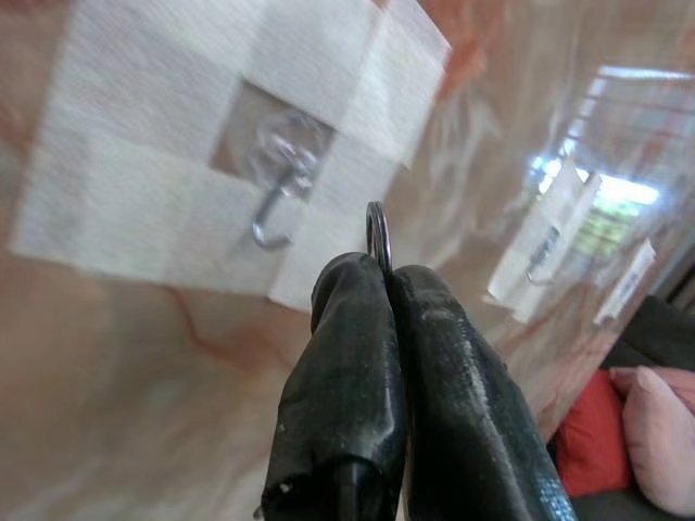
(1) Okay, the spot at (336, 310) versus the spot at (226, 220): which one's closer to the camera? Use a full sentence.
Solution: In the depth comparison of the spot at (336, 310) and the spot at (226, 220), the closer one is the spot at (336, 310).
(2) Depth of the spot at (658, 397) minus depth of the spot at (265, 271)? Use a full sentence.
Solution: Seen from the camera, the spot at (658, 397) lies further off than the spot at (265, 271) by about 27.4 in.
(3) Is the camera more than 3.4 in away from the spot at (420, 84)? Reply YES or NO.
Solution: YES
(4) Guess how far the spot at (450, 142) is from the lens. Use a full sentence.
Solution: Judging by eye, the spot at (450, 142) is 6.4 in from the camera.
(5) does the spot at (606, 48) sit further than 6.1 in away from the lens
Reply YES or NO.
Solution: YES
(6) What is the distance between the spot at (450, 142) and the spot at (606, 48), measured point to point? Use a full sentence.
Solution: The distance separating the spot at (450, 142) and the spot at (606, 48) is roughly 4.4 in.
